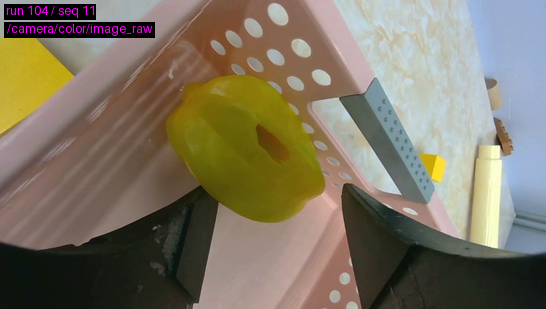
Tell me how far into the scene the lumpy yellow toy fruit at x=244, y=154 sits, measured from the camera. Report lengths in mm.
112 millimeters

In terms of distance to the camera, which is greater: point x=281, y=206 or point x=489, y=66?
point x=489, y=66

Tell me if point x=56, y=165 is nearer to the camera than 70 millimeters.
no

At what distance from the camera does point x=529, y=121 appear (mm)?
454 millimeters

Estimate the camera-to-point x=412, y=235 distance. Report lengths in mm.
79 millimeters

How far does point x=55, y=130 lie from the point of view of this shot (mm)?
73 millimeters

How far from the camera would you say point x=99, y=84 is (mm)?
77 millimeters

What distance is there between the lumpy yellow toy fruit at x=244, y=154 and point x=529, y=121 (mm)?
553 millimeters

